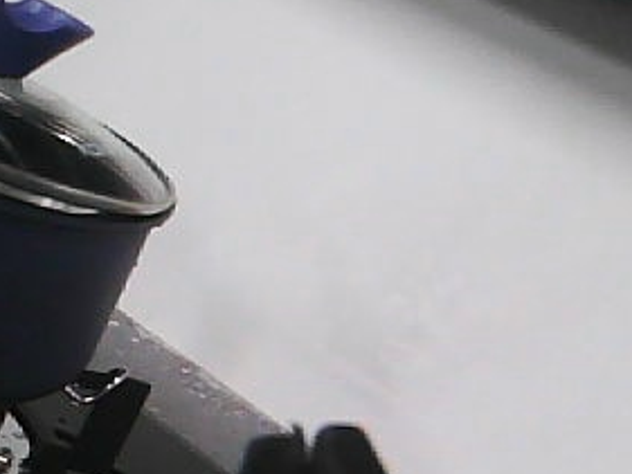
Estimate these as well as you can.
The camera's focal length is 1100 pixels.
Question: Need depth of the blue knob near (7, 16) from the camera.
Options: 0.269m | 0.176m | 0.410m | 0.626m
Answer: 0.410m

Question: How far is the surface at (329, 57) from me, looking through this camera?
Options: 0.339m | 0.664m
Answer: 0.664m

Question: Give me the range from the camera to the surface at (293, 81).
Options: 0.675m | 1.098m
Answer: 0.675m

